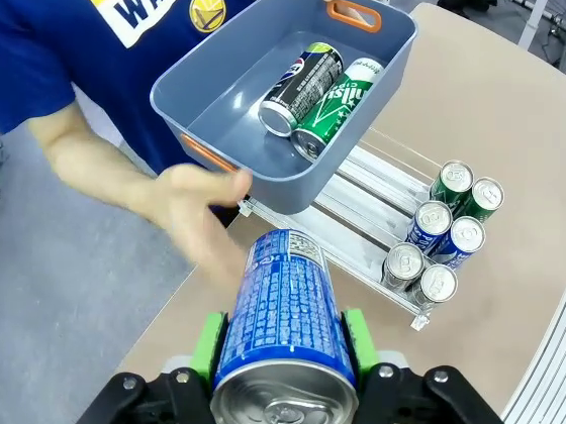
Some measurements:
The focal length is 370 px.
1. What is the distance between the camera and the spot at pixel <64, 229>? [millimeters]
That's 1775mm.
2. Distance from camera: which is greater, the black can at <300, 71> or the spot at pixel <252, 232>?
I think the spot at pixel <252, 232>.
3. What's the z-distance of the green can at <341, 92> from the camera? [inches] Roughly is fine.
That's 15in.
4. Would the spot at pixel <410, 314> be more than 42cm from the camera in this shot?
yep
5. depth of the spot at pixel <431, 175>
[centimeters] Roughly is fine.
I'd say 64cm.
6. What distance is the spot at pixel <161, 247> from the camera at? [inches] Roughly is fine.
Close to 65in.
